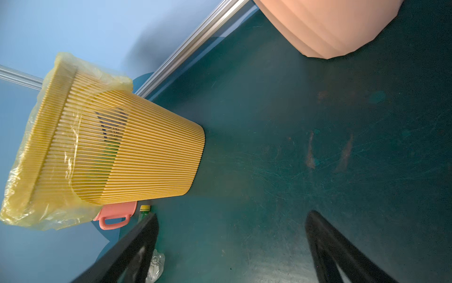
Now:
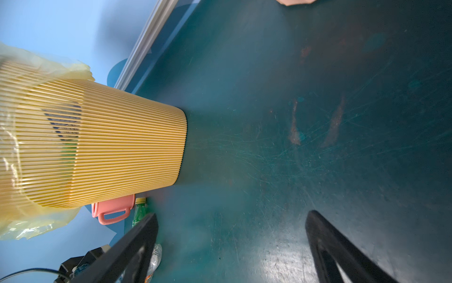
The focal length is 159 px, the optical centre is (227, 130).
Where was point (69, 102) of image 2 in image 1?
[116, 109]
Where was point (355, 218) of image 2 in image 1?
[361, 234]
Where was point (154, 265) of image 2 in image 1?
[154, 277]
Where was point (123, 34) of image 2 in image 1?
[154, 52]
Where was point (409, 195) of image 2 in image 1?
[404, 216]
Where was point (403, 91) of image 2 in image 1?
[398, 136]
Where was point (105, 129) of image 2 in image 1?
[142, 136]
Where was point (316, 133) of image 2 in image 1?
[329, 161]
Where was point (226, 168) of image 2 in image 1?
[243, 183]
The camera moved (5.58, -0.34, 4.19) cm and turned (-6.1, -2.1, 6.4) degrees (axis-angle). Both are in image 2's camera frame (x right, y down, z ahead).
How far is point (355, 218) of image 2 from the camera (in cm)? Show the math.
Match in image 1: (361, 234)
Lens distortion: small, but non-square pixels can throw off triangulation
Estimated depth ≈ 16.0 cm
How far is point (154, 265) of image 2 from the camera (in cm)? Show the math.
Match in image 1: (154, 277)
Lens distortion: small, but non-square pixels can throw off triangulation
Estimated depth ≈ 42.2 cm
